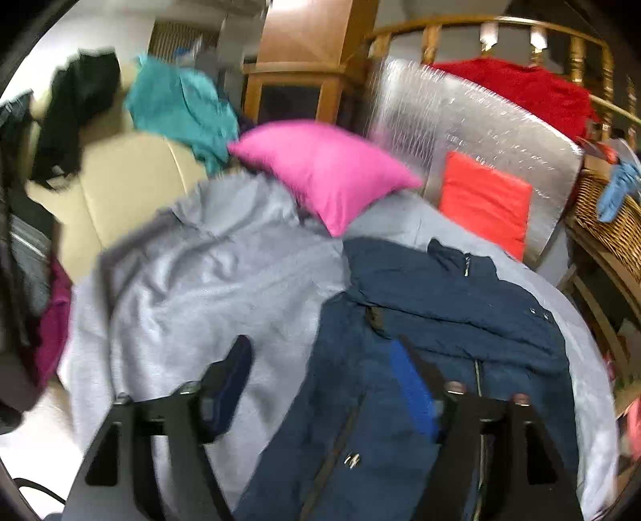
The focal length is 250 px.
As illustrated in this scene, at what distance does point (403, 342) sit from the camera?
0.104 metres

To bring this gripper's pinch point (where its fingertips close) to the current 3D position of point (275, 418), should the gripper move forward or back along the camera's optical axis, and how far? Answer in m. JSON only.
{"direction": "forward", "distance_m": 0.078}

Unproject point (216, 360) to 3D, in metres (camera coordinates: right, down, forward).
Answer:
(-0.115, 0.096, 0.248)

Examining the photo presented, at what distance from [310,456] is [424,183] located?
3.471 feet

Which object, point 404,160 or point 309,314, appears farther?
point 404,160

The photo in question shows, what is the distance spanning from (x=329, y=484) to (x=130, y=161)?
63.7 centimetres

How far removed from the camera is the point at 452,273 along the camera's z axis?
0.452 meters

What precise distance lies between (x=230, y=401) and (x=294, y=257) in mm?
356

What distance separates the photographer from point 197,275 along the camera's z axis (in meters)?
0.361

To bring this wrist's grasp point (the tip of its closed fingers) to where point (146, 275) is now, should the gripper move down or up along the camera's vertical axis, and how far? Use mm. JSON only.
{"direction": "up", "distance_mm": 33}

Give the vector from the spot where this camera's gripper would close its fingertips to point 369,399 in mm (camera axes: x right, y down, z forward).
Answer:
(50, 90, 91)

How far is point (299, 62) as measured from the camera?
0.657m

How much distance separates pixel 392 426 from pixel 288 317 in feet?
0.607

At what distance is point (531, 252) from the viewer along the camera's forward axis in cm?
80.6

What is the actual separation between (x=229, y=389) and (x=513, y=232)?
39.10 inches

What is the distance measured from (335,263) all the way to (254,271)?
0.145 meters

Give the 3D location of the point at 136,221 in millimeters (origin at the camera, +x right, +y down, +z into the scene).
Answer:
(-375, -108, 394)

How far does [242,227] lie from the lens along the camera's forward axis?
19.85 inches

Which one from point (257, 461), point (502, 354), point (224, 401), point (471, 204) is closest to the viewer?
point (224, 401)

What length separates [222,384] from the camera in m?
0.072

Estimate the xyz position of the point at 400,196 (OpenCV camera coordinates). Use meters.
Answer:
(0.226, -0.218, 0.641)

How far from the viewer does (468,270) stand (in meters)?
0.440

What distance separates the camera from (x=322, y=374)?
0.235 metres

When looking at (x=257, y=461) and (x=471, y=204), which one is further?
(x=471, y=204)

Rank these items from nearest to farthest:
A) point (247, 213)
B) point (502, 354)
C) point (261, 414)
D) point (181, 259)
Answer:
1. point (261, 414)
2. point (502, 354)
3. point (181, 259)
4. point (247, 213)

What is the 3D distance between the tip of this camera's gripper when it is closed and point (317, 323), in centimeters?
18.9

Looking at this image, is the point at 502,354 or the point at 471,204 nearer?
the point at 502,354
